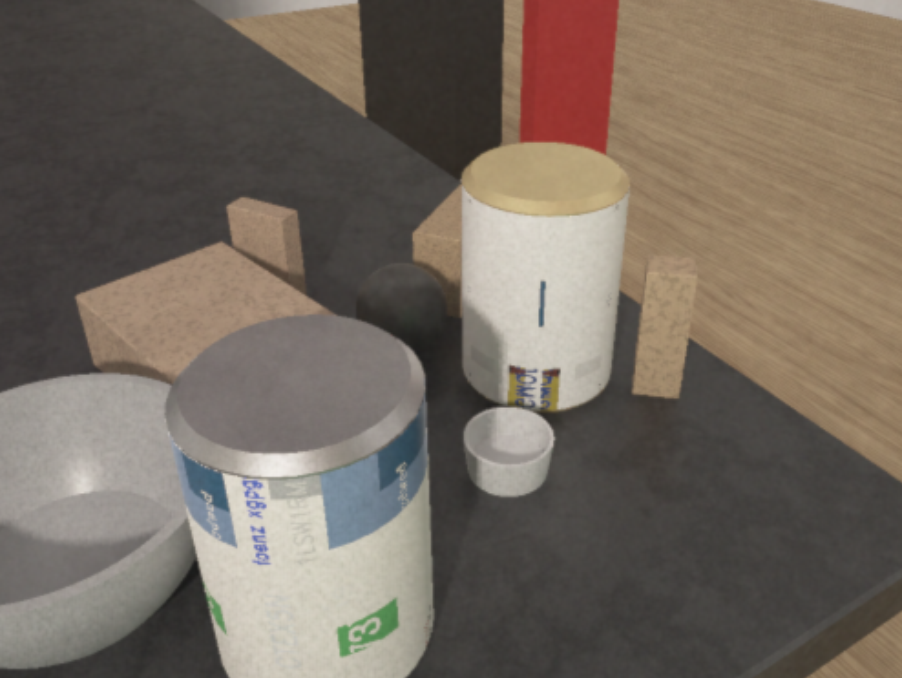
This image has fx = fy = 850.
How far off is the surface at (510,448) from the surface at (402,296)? 0.09 m.
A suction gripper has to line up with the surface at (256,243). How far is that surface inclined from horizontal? 90°.
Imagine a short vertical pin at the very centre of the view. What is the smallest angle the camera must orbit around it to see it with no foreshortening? 34°.
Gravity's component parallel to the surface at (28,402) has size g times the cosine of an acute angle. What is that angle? 5°.
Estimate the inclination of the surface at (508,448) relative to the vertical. 90°.
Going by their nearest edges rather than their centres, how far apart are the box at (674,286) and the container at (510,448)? 0.06 m.
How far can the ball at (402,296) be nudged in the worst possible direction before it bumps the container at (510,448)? 0.06 m.
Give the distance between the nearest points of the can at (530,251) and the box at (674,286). 0.01 m.
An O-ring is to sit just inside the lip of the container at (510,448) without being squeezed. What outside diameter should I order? 0.04 m.
